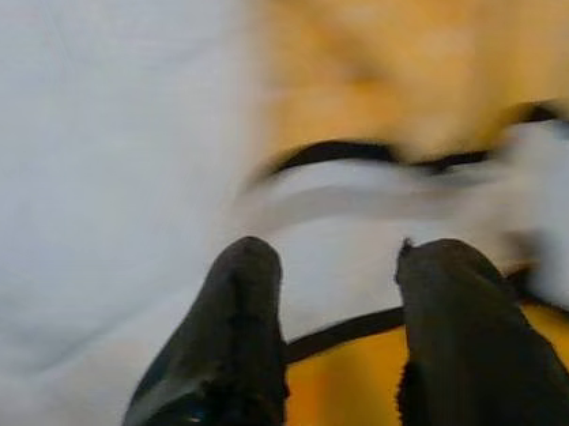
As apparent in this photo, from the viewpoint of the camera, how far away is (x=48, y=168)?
21.6cm

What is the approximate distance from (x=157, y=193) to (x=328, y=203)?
0.217 ft

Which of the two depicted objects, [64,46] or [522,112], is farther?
[64,46]

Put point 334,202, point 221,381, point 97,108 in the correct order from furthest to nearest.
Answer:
point 97,108 → point 334,202 → point 221,381

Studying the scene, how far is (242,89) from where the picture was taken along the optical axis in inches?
8.19

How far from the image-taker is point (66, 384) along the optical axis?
188 millimetres

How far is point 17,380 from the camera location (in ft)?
0.635

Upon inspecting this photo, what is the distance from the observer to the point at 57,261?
198 millimetres

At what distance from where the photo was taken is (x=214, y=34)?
0.234m

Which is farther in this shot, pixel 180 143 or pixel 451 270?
pixel 180 143

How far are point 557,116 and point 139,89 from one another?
0.521 feet

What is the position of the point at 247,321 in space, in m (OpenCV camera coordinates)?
(-0.005, 0.015, 0.075)

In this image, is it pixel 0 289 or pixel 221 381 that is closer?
pixel 221 381

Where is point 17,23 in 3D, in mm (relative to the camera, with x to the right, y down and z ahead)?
(-128, -90, 265)

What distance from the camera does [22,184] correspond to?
0.214 m

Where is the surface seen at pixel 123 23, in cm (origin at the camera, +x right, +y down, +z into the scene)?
(-7.3, -8.6, 25.1)

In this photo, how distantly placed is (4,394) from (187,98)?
12.8 centimetres

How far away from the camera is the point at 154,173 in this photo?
20.5cm

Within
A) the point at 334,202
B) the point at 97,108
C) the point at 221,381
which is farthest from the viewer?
the point at 97,108

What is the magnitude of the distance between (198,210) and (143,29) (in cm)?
10.3

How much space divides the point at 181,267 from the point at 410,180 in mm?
81

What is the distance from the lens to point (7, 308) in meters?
0.198

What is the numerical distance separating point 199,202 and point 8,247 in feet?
0.245
